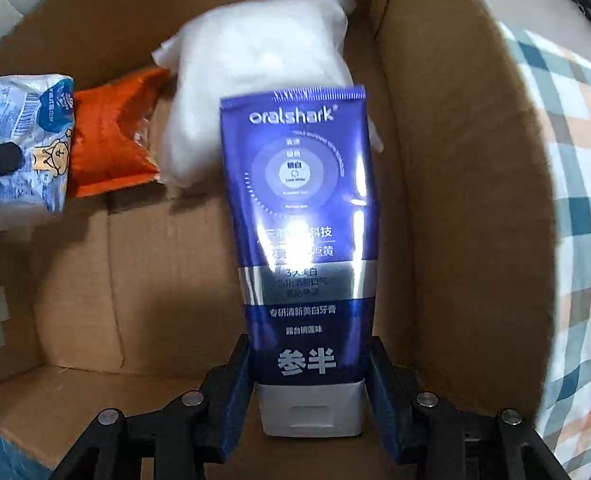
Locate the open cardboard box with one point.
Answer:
[454,183]

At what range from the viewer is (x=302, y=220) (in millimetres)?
93

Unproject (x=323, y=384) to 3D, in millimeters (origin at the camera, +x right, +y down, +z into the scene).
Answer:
(10, 53, 98)

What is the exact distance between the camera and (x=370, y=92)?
17.7cm

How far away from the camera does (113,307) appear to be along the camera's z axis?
0.19 m

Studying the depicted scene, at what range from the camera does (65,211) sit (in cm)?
19.5

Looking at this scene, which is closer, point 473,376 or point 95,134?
point 473,376

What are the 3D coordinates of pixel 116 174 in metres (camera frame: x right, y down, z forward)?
(-0.110, -0.043, 0.152)

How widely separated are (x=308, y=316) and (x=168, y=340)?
14.0cm

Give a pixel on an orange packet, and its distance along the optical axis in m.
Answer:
[114, 135], 0.144 m

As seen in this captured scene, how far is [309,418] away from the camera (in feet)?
0.33

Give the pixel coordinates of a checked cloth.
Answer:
(586, 230)

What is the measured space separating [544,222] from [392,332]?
12.7cm

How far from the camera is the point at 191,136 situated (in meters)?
0.12

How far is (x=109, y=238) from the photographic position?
0.635 ft

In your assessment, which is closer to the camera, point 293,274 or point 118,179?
point 293,274

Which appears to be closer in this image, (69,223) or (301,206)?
(301,206)

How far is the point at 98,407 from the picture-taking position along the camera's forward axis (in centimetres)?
13.8

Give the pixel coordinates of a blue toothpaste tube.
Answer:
(302, 230)

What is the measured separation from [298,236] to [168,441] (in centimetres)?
7.2

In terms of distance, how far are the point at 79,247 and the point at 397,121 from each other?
0.26 metres
